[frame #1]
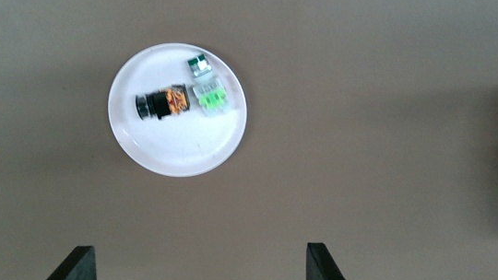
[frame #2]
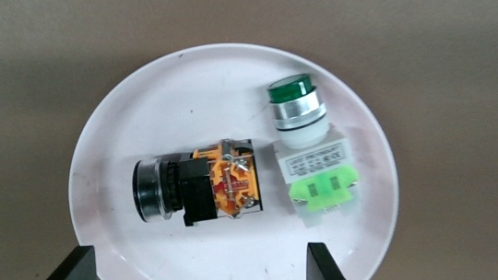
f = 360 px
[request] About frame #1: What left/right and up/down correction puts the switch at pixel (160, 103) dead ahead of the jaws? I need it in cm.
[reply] Left by 7.4 centimetres and up by 5.3 centimetres
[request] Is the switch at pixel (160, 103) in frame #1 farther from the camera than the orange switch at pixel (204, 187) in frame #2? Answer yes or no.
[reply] Yes
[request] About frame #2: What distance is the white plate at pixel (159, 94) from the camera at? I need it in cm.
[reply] About 20.2 centimetres
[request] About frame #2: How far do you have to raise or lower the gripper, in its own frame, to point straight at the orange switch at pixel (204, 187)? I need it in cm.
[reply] Up by 2.4 centimetres
